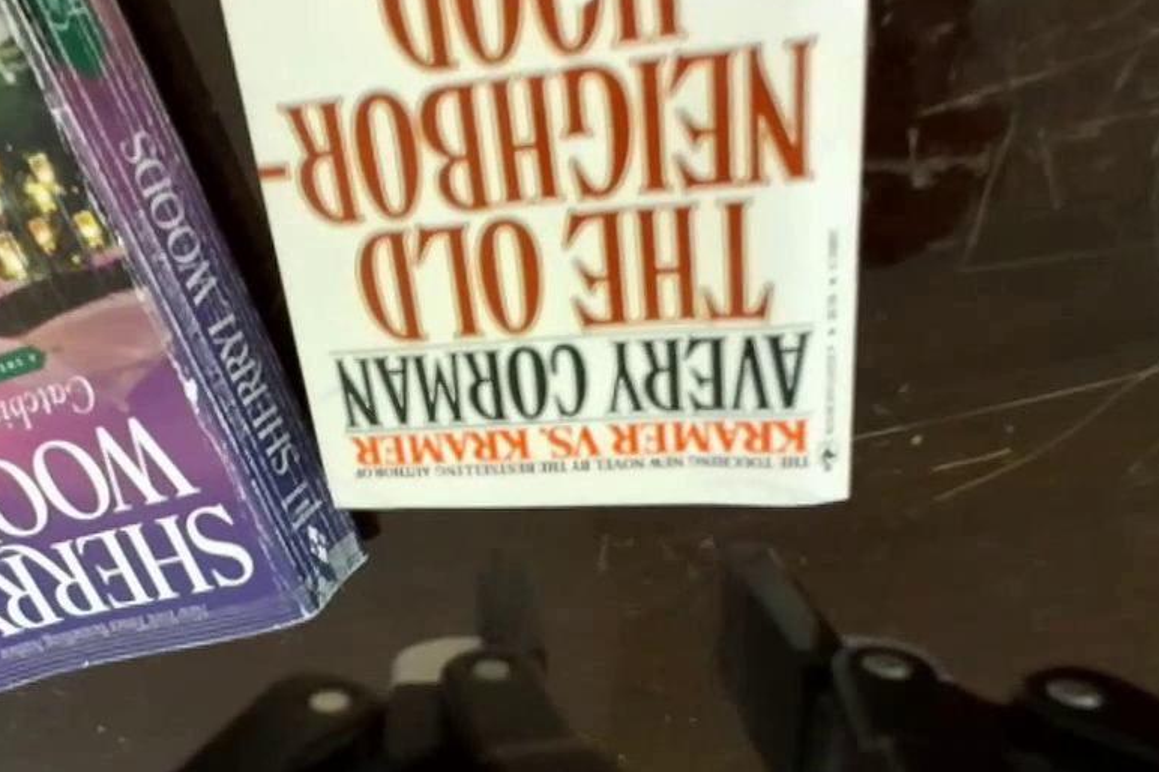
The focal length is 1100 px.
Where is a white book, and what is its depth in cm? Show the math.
Pixel: (566, 236)
Edge pixels: (267, 223), (857, 223)
Apparent size = 857 - 267 = 590 px
Actual size: about 10.9 cm
Distance from the camera = focal length * actual size / apparent size = 1100 * 10.9 / 590 = 20.3 cm
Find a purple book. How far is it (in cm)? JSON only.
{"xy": [21, 386], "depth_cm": 23.3}
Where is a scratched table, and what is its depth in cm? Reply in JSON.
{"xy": [1101, 566], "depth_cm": 22.7}
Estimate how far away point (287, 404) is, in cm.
24.5
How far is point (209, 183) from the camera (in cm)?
23.3
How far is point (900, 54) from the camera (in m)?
0.189
